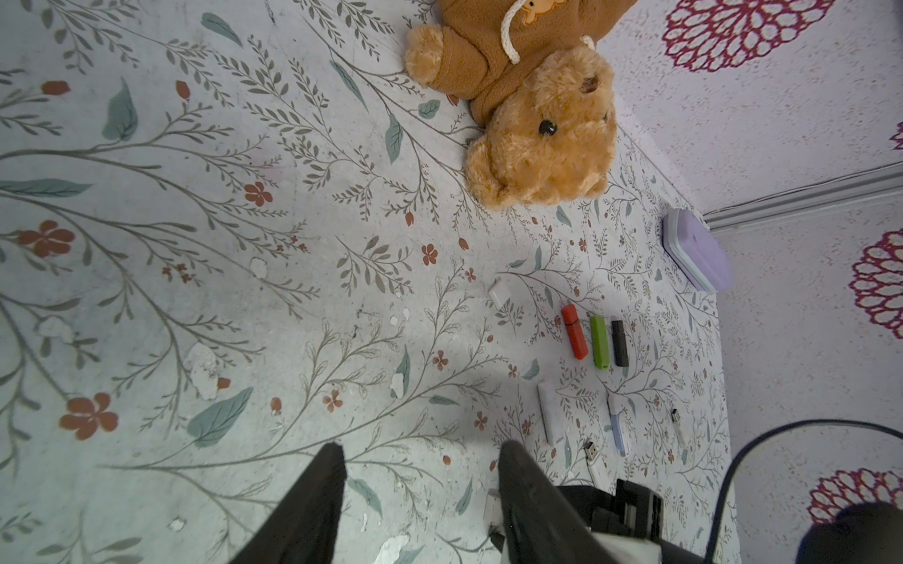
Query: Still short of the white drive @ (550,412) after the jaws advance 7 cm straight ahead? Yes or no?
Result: yes
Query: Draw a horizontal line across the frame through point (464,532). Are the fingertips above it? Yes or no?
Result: yes
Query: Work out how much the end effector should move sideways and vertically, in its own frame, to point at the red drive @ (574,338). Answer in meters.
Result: 0.155 m right, then 0.117 m down
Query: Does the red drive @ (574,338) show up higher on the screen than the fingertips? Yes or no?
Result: yes
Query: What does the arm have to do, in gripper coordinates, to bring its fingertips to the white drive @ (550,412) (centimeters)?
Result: 11.6 cm right, then 15.5 cm down, then 15.3 cm forward
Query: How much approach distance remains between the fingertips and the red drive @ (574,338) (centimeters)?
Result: approximately 21.2 cm
